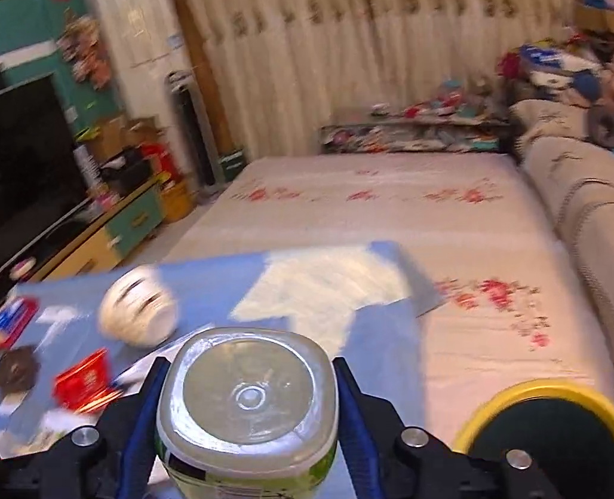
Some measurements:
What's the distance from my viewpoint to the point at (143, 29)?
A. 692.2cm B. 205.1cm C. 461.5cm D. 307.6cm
B.
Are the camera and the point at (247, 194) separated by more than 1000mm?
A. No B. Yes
B.
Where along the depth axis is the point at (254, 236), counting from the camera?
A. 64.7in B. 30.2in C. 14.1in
A.
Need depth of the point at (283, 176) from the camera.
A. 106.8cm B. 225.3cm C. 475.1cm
B.
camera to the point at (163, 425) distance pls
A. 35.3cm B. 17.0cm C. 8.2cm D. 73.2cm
C.
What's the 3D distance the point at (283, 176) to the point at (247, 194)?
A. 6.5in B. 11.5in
B.
